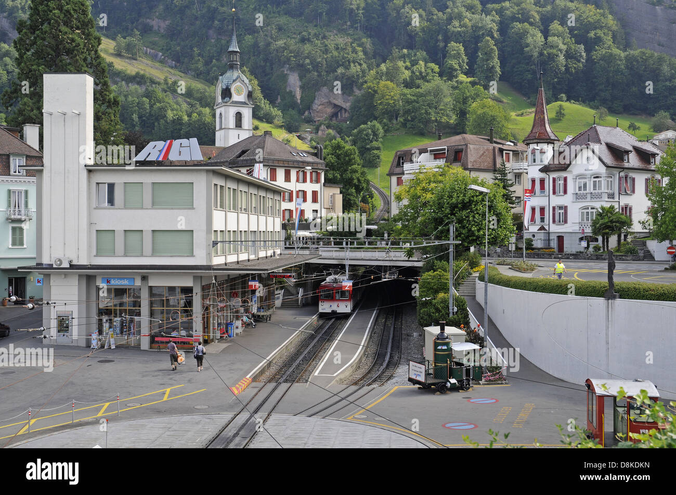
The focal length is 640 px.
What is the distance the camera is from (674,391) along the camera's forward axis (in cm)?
2530

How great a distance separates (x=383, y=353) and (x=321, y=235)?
3538 cm

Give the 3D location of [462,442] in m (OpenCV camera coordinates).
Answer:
(3.87, 6.09, 19.92)

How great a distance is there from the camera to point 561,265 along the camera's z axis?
3656 cm

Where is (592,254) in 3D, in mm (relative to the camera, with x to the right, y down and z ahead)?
(22457, 644, 56375)

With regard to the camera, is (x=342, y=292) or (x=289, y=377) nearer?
(x=289, y=377)

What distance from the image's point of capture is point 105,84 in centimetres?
6969

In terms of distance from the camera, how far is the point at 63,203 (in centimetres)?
3631

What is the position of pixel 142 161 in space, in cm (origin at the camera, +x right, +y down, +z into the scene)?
(-1182, -521, 3850)

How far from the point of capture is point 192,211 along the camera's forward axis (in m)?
36.4

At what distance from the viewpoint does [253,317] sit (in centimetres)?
4903

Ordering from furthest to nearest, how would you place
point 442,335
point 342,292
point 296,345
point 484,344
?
1. point 342,292
2. point 296,345
3. point 484,344
4. point 442,335

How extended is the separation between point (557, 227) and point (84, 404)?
2204 inches

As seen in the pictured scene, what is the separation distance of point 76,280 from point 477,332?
23134 millimetres

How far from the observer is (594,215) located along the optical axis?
216ft

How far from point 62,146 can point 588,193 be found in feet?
168

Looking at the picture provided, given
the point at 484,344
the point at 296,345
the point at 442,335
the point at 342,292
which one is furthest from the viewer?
the point at 342,292

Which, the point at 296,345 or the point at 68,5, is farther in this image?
the point at 68,5

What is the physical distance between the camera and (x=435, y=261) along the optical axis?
155ft

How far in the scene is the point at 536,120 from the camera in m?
76.3

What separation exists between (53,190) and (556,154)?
53.6 meters

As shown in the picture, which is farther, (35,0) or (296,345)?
(35,0)

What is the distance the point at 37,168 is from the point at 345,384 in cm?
2125
